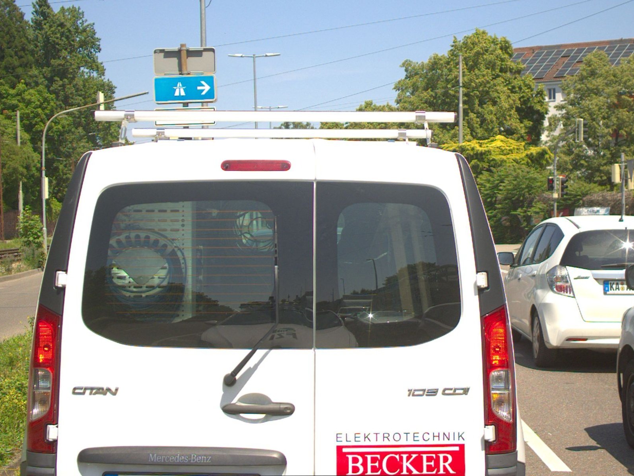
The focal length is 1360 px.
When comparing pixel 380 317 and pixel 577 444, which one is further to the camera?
pixel 577 444

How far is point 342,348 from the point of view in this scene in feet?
14.4

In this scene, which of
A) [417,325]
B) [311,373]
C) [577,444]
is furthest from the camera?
[577,444]

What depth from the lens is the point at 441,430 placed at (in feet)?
14.6

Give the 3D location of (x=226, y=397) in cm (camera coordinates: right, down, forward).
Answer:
(-29, 51, 439)

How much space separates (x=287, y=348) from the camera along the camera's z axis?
4.39 m

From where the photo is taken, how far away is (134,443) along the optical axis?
4.41 m

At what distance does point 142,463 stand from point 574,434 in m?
5.77

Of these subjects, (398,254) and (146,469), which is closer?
(146,469)

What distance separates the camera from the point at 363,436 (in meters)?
4.39

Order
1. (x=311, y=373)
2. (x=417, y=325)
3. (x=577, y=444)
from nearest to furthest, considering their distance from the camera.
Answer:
(x=311, y=373)
(x=417, y=325)
(x=577, y=444)

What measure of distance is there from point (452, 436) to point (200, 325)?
2.96 feet

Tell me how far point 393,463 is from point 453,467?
0.66 ft

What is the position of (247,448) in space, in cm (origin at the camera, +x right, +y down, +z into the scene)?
(-23, 67, 440)

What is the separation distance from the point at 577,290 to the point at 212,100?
566 inches

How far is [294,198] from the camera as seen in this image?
4488 millimetres

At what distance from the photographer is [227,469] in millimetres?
4323

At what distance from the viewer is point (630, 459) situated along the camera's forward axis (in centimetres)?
865

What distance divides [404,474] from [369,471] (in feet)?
0.37

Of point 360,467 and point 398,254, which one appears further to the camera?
point 398,254

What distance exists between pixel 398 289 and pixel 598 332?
8.27 m

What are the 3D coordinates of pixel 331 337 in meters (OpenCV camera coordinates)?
(0.05, 0.32, 4.41)

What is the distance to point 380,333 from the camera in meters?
4.42
